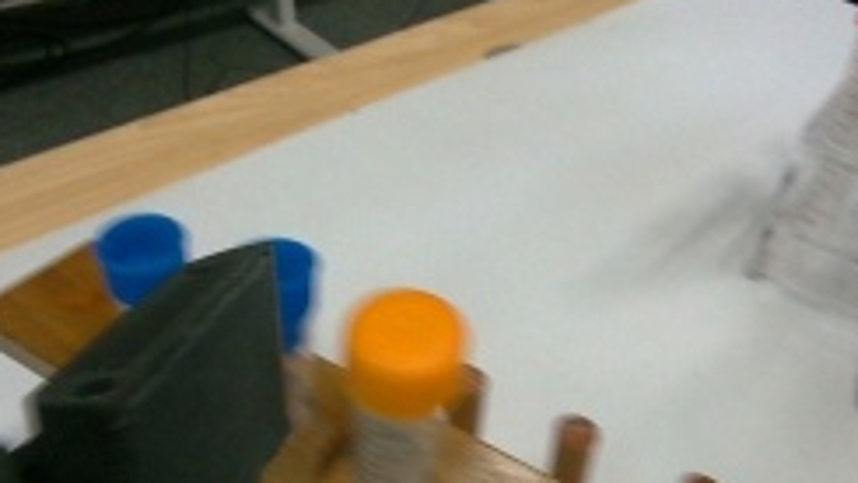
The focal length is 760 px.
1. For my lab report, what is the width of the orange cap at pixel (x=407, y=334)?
1.9 centimetres
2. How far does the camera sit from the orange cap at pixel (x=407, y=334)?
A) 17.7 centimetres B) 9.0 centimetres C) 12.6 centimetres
C) 12.6 centimetres
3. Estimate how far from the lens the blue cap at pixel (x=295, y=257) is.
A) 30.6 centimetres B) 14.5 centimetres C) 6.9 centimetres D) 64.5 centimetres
B) 14.5 centimetres
